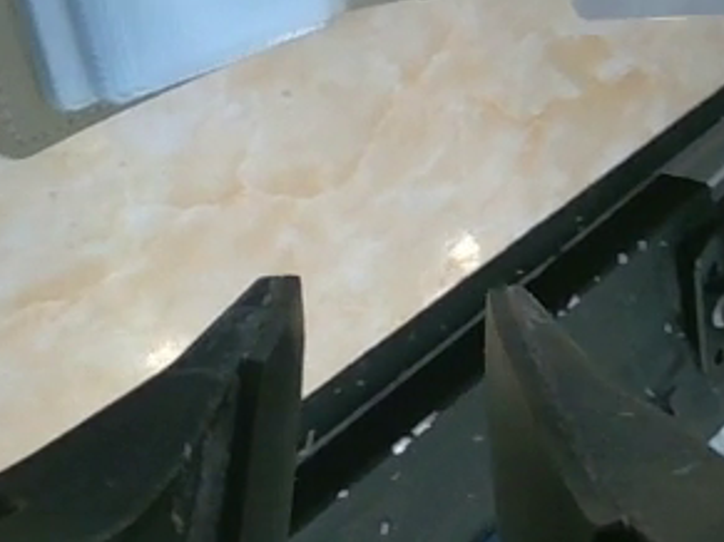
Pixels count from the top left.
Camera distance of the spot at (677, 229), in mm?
It's 367mm away.
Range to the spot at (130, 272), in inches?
The camera is 9.0in from the spot at (130, 272).
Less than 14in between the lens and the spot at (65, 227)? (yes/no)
Yes
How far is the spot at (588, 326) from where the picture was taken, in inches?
About 13.8in from the camera.
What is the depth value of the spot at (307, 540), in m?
Maybe 0.294m.
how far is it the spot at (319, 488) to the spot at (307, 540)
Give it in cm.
That's roughly 1.4cm.
